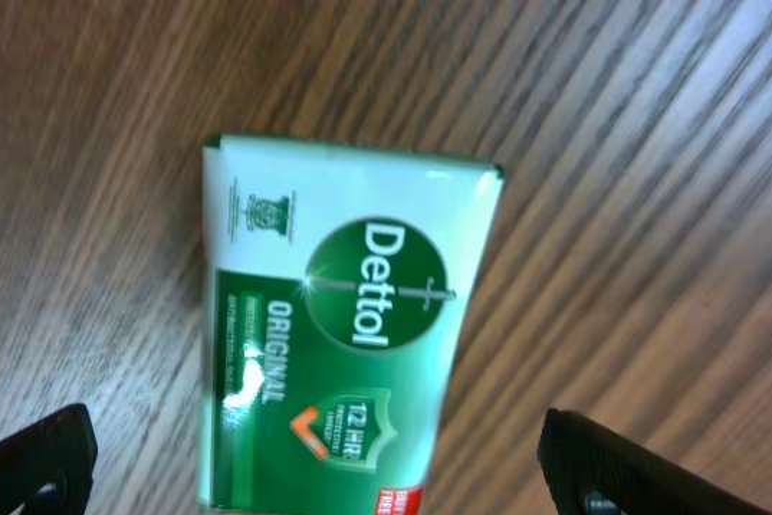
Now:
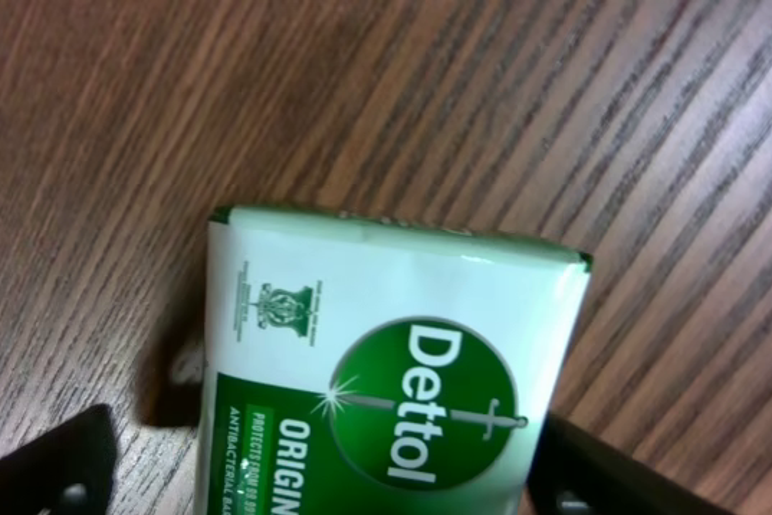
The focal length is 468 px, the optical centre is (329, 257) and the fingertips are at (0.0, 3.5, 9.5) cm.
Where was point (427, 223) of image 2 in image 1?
[382, 147]
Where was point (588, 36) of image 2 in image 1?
out of view
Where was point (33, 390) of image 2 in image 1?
[53, 305]
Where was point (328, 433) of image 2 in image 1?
[305, 311]
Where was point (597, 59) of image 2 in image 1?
[519, 5]
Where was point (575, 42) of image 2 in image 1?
out of view
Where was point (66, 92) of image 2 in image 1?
[64, 39]
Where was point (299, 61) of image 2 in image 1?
[270, 8]
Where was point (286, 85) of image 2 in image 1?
[259, 30]
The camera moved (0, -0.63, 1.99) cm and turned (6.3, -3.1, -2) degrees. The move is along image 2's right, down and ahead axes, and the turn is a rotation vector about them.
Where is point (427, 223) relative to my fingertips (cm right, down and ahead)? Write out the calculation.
Same point in image 1: (382, 147)
Lens distortion: small
Without the rotation = (382, 147) rotated by (-6.3, 3.1, 2) degrees = (409, 202)
Shift in y = 202 − 223 = -21 px
Pixels from centre = 202 − 257 = -55 px
Depth = (focal length × move down − pixels from centre × move ahead) / shift = (468 × (-0.63) − (-55) × 1.99) / (-21) = (-294.84 − (-109.45)) / (-21) = -185.39 / (-21) = 8.8 cm
Right of the camera = (x − centre x) × depth / focal length = (427 − 329) × 8.8 / 468 = 1.8 cm
Down from the camera = (y − centre y) × depth / focal length = (223 − 257) × 8.8 / 468 = -0.6 cm
From the fingertips = (right, down, depth) − fingertips = (1.8, -0.6, 8.8) − (0.0, 3.5, 9.5) = (1.8, -4.1, -0.7) cm
Between the fingers? no
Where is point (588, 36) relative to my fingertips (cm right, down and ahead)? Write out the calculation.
Same point in image 1: out of view, so can't triangulate
Estimated depth ≈ 8.2 cm
Right of the camera = (x − centre x) × depth / focal length = (588 − 329) × 8.2 / 468 = 4.5 cm
Down from the camera = (y − centre y) × depth / focal length = (36 − 257) × 8.2 / 468 = -3.9 cm
From the fingertips = (right, down, depth) − fingertips = (4.5, -3.9, 8.2) − (0.0, 3.5, 9.5) = (4.5, -7.4, -1.3) cm
Between the fingers? no
